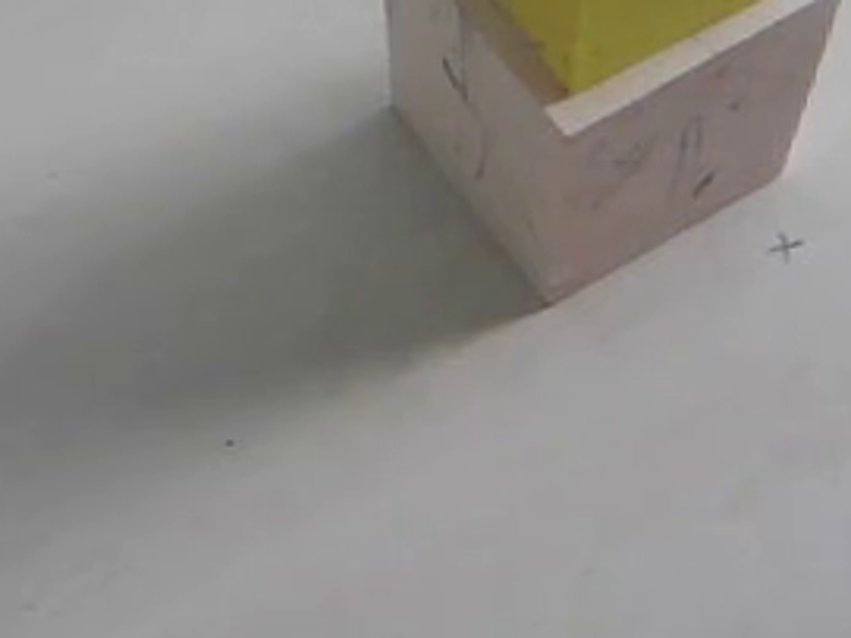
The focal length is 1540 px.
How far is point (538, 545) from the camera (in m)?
0.38
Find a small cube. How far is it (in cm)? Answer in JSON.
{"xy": [582, 180], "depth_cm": 36.0}
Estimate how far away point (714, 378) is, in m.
0.40
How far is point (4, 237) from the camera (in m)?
0.42
